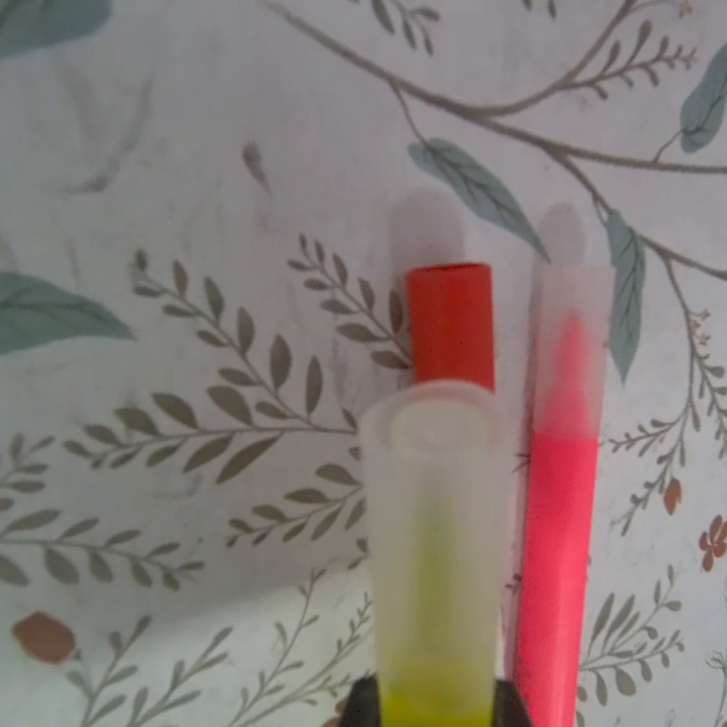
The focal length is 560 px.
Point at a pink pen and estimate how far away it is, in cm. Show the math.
Position in the image: (578, 289)
Endpoints: (525, 526), (591, 530)
Size in pixels = sqrt((591 - 525)^2 + (530 - 526)^2) = 66 px
Actual size ≈ 1.5 cm
Depth = focal length * actual size / size in pixels = 560 * 1.5 / 66 = 12.7 cm
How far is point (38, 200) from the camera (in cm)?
7.9
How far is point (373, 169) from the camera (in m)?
0.103
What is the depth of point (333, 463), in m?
0.109
